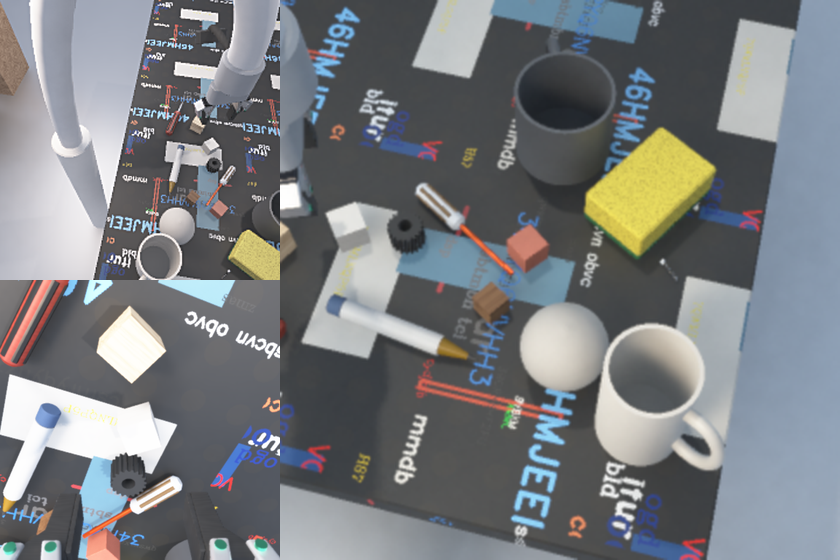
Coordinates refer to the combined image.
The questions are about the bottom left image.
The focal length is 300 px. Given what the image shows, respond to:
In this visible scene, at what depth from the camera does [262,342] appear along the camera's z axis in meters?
0.213

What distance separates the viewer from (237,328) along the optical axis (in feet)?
0.679

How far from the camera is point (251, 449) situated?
0.861 ft

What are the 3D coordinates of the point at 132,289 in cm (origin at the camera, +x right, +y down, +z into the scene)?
(-0.5, -8.2, 19.0)

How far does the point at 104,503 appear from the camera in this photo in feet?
0.941

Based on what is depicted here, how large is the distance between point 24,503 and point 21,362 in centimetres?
14.8

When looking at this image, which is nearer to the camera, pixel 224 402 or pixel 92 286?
pixel 92 286

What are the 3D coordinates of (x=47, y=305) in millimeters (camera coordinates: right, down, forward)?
(-55, -68, 175)

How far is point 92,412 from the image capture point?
235 mm

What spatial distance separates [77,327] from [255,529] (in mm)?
266

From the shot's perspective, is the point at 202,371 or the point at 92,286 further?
the point at 202,371

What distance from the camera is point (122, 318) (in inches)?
7.29

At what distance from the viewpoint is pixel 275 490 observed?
0.951 feet

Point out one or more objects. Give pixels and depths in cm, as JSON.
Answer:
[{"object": "screwdriver", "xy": [31, 320], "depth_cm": 17.9}, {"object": "block", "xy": [138, 429], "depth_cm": 21.4}, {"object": "gear", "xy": [125, 471], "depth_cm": 23.8}, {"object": "marker", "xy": [30, 454], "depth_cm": 23.2}]

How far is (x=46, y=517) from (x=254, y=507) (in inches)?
7.98

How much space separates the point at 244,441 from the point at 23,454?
181mm

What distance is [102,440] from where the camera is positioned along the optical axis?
249 mm
